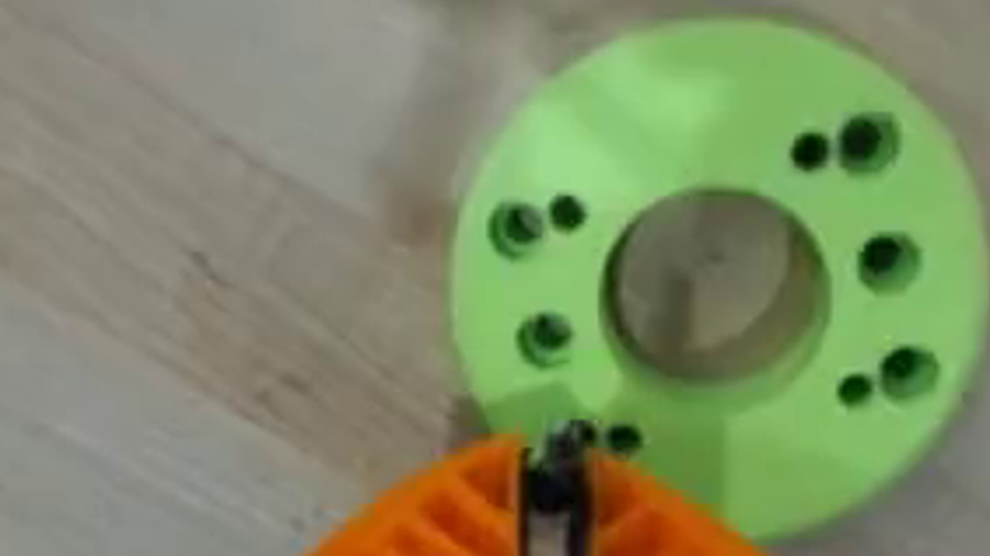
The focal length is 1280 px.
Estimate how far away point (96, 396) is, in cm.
25.1
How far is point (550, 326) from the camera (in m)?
0.225
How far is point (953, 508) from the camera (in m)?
0.240
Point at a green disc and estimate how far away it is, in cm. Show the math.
Location: (711, 106)
Opposite edges: (483, 158), (972, 365)
Apparent size = sqrt((972 - 483)^2 + (365 - 158)^2) = 531 px
True size ≈ 8.8 cm
Distance = focal length * true size / apparent size = 1280 * 8.8 / 531 = 21.2 cm
